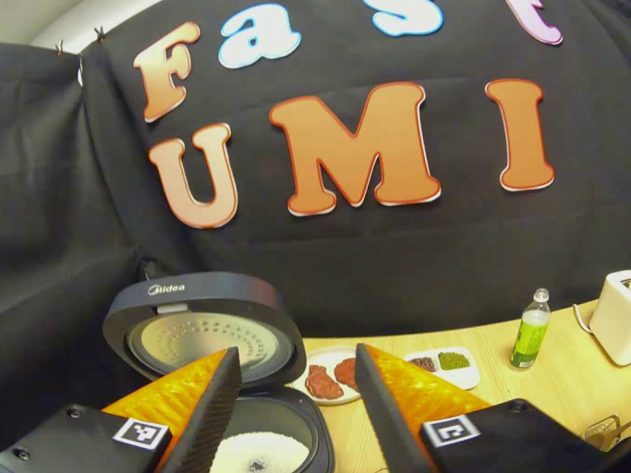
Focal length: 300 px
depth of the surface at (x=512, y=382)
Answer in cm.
41.0 cm
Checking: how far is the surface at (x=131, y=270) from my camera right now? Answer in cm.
93.5 cm
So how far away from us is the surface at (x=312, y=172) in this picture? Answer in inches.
25.5 in
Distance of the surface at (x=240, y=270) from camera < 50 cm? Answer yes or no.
No
